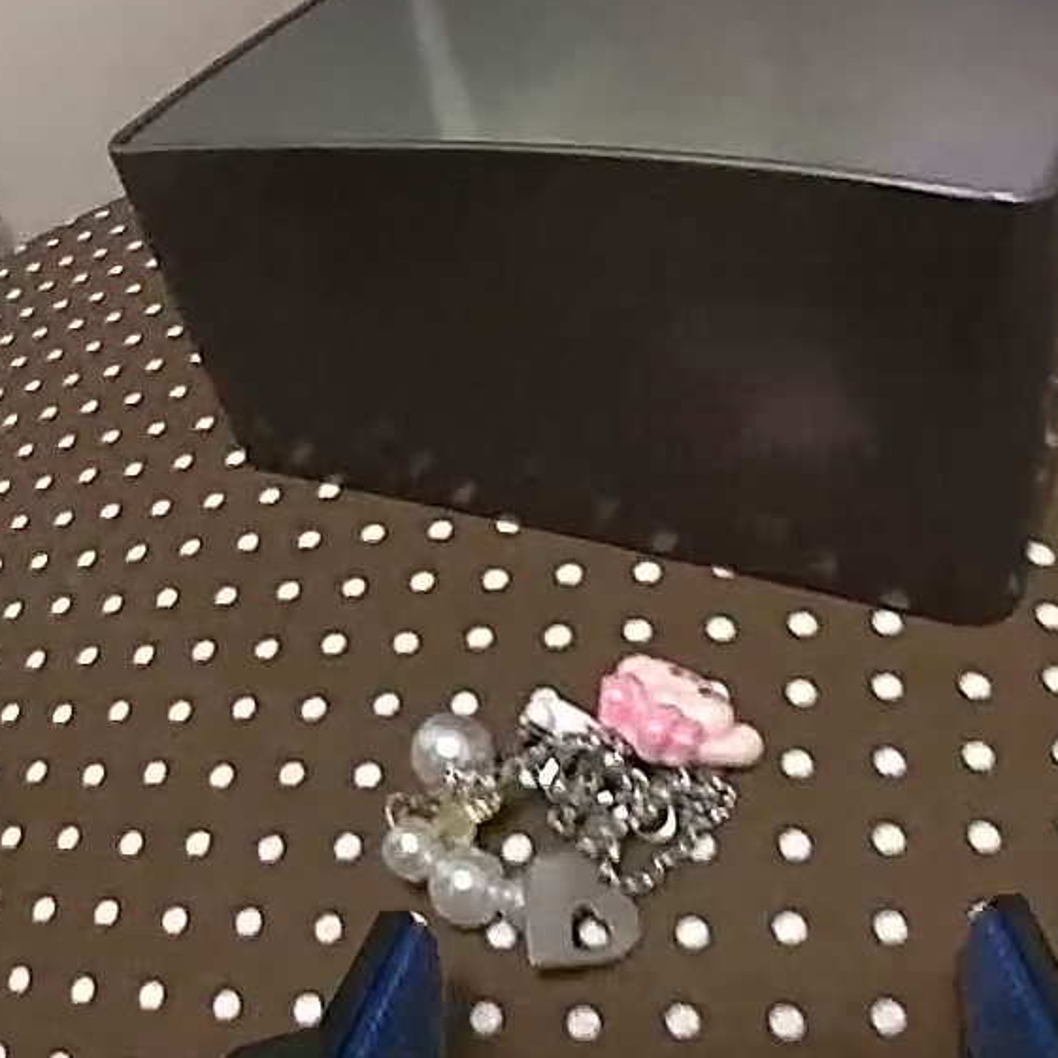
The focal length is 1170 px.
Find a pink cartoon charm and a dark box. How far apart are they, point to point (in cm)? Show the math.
Pink cartoon charm: pixel (664, 708), depth ≈ 15.0 cm
Dark box: pixel (664, 240), depth ≈ 13.2 cm
Offset across the image ≈ 5.6 cm
Depth offset = 15.0 − 13.2 = 1.8 cm
Straight-line distance = √(offset across the image² + depth offset²) = √(5.6² + 1.8²) = 5.9 cm
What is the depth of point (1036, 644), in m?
0.162
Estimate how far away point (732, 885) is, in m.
0.143
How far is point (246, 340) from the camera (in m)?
0.177
